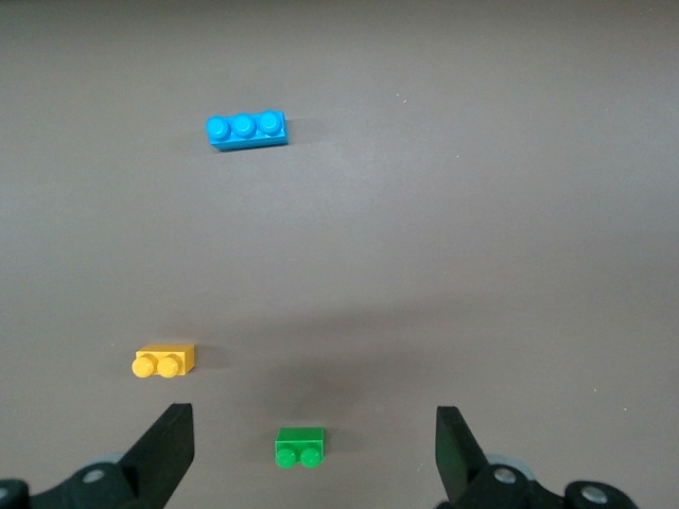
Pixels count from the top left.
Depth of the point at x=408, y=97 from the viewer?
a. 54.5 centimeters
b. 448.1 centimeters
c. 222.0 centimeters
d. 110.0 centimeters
a

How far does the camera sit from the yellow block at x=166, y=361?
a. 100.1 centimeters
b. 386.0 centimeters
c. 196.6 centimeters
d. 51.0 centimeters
d

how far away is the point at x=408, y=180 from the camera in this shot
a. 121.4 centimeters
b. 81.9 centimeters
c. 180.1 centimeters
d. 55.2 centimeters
d

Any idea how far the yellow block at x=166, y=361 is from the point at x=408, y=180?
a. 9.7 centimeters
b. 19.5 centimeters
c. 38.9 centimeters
c

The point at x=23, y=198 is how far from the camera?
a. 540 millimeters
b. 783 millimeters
a

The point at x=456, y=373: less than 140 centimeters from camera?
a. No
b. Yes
b

